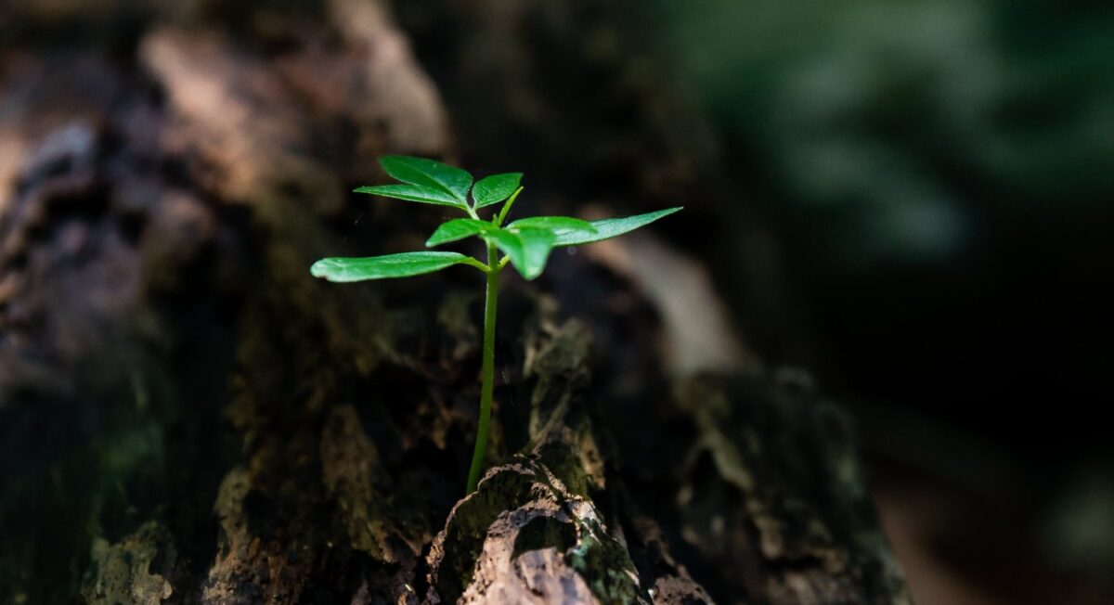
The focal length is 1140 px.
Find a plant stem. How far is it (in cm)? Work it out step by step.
Location: (485, 369)
Opposite edges: (474, 489), (492, 244)
Apparent size = sqrt((492 - 474)**2 + (489 - 244)**2) = 246 px
Real size ~ 4.4 cm
Depth = focal length * real size / apparent size = 1140 * 4.4 / 246 = 20.4 cm
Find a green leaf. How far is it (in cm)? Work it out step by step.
Location: (384, 265)
Opposite edges: (310, 272), (470, 257)
Apparent size = sqrt((470 - 310)**2 + (272 - 257)**2) = 161 px
Real size ~ 2.6 cm
Depth = focal length * real size / apparent size = 1140 * 2.6 / 161 = 18.4 cm
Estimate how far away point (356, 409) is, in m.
0.252
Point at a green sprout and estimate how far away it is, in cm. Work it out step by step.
Location: (494, 237)
Opposite edges: (319, 260), (678, 210)
Apparent size = sqrt((678 - 319)**2 + (260 - 210)**2) = 362 px
Real size ~ 5.9 cm
Depth = focal length * real size / apparent size = 1140 * 5.9 / 362 = 18.6 cm
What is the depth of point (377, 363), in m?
0.256
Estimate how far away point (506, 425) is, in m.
0.243
